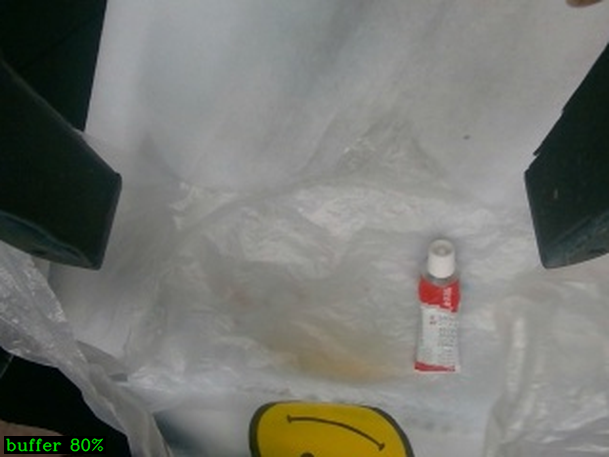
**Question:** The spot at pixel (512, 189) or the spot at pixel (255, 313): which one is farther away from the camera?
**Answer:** The spot at pixel (255, 313)

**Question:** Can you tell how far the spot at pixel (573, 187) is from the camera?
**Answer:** 7 centimetres

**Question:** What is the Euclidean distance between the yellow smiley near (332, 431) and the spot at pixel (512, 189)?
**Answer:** 22 centimetres

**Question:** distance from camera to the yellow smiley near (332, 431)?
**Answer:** 30 centimetres

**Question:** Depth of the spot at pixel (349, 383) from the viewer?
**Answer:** 34 centimetres

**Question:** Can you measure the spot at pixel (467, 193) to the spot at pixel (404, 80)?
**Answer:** 7 centimetres

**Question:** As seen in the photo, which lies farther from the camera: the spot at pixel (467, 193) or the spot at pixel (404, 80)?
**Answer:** The spot at pixel (467, 193)

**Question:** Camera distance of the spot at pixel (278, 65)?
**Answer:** 18 centimetres

